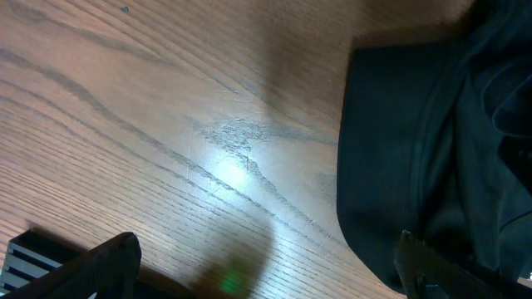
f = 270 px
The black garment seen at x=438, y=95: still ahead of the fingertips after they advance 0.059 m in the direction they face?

Yes.

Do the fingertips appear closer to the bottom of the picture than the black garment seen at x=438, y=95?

Yes.

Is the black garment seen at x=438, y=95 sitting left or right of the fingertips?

Right, that's it.

